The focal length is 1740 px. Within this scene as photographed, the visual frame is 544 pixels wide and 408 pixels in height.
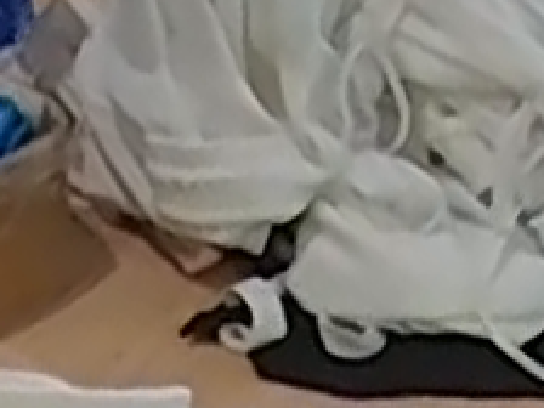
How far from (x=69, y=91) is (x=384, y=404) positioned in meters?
0.307

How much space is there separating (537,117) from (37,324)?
290 mm

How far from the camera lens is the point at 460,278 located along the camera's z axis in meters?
0.939

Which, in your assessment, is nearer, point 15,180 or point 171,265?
point 15,180

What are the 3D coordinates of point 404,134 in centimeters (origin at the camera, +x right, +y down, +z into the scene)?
(7.5, -3.9, 97.7)

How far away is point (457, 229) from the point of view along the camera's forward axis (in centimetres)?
95.2

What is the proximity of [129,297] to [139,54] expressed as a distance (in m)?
0.134

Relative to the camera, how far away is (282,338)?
936mm

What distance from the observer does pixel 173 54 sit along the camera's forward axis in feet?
3.093

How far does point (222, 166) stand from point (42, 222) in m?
0.101

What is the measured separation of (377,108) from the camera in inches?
37.84

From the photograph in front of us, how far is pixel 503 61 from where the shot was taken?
947 mm

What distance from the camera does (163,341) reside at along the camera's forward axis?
0.918 m

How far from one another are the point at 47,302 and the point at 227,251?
11.0cm

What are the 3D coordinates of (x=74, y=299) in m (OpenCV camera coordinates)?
(-0.107, 0.052, 0.946)

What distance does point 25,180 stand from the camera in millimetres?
902

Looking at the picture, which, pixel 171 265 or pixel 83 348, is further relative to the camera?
pixel 171 265

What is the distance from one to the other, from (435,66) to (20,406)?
0.391 m

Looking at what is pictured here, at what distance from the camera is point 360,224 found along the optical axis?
942mm

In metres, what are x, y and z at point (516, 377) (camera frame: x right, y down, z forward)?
(0.128, 0.091, 0.915)
